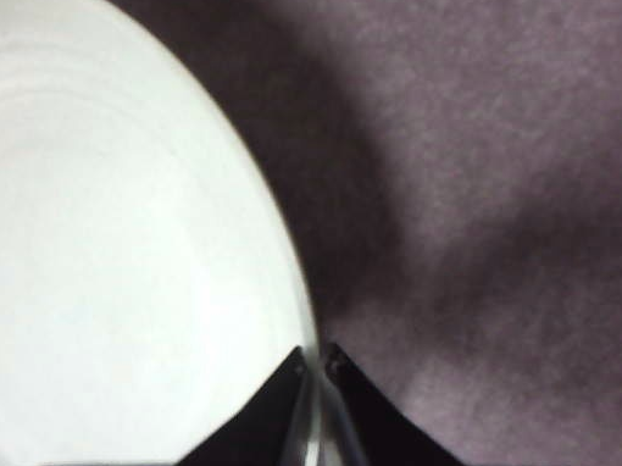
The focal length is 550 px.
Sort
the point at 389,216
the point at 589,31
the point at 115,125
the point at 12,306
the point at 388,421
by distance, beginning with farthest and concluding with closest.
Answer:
the point at 12,306 > the point at 115,125 > the point at 389,216 > the point at 589,31 > the point at 388,421

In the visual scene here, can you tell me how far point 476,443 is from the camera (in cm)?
13.3

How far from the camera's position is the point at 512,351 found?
0.416 feet

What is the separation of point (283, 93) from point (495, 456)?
0.343 feet

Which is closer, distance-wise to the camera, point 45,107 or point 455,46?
point 455,46

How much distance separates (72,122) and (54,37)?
23mm

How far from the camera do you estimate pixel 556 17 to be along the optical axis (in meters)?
0.12

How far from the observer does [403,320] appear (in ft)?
0.45

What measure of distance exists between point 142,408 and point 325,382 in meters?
0.09

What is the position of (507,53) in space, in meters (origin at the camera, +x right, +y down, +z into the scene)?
(0.042, -0.039, 0.120)

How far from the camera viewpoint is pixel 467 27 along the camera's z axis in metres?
0.12

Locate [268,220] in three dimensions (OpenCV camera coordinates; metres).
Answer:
(-0.011, -0.003, 0.140)

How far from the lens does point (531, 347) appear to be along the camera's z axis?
0.12 meters

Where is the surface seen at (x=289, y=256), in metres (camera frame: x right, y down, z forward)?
(-0.005, 0.006, 0.134)

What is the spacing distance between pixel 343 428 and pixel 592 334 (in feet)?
0.20

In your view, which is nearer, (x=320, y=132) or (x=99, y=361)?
(x=320, y=132)

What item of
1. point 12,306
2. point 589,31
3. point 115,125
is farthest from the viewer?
point 12,306

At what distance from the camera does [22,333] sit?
186mm

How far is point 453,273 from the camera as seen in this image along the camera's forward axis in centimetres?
13.0

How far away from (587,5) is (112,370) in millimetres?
162

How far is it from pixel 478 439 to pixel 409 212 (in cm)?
5.8

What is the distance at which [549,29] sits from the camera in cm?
11.6

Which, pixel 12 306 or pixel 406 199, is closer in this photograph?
pixel 406 199
